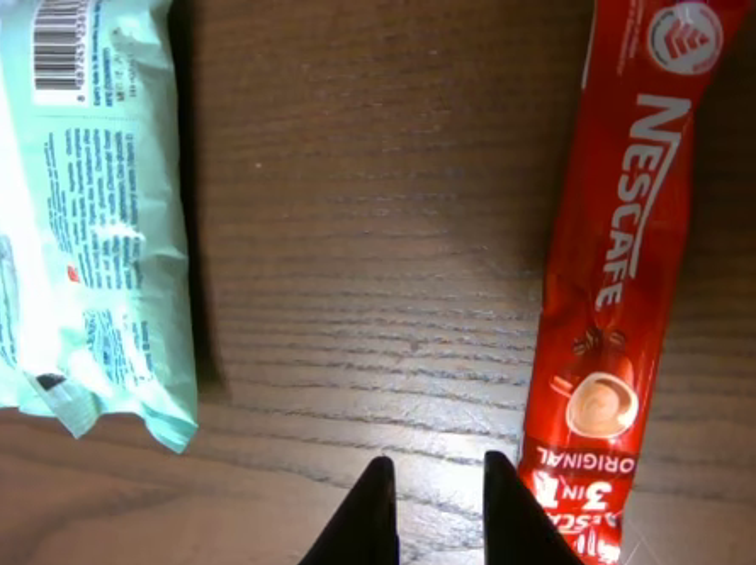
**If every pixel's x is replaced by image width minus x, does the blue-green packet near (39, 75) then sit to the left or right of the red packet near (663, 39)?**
right

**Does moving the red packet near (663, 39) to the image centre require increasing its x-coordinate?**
no

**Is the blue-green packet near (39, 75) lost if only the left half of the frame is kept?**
no

